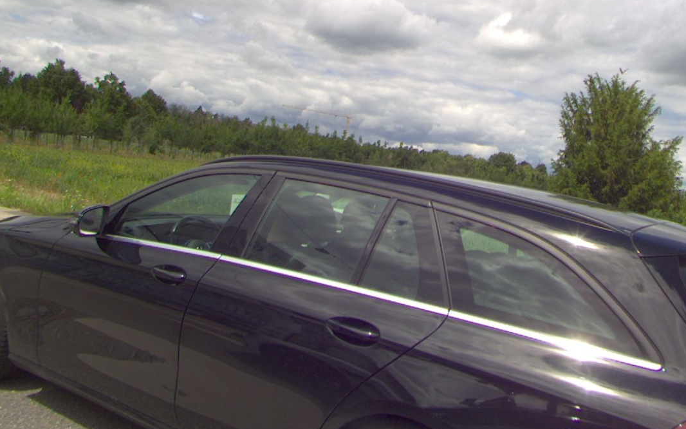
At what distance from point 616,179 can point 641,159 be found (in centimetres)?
132

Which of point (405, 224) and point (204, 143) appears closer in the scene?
point (405, 224)

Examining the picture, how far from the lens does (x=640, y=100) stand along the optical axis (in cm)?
1461

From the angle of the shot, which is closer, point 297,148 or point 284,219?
point 284,219

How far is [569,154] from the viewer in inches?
619

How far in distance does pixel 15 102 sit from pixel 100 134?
14.5 metres

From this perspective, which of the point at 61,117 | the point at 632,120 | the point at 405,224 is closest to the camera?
the point at 405,224

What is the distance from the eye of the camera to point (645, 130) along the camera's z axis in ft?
48.0

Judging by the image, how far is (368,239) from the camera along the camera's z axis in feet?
12.0

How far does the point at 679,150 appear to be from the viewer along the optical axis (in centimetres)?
1530

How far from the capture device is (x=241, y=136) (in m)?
69.6

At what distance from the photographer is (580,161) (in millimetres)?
14884

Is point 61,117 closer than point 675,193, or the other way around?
point 675,193

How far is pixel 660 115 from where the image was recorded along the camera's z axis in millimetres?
15189

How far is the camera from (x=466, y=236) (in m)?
2.29

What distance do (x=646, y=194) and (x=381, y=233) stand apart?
1298 centimetres

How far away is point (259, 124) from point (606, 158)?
212ft

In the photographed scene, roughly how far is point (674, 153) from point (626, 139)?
136 cm

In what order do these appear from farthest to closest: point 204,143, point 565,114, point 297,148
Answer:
point 297,148, point 204,143, point 565,114

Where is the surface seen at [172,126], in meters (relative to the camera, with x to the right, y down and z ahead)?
(-17.40, -8.76, 67.39)

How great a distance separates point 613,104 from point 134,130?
60923mm

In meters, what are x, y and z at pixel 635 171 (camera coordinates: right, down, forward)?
(7.16, -1.00, 14.83)

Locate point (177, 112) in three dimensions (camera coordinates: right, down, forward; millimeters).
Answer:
(-16228, -9860, 64992)
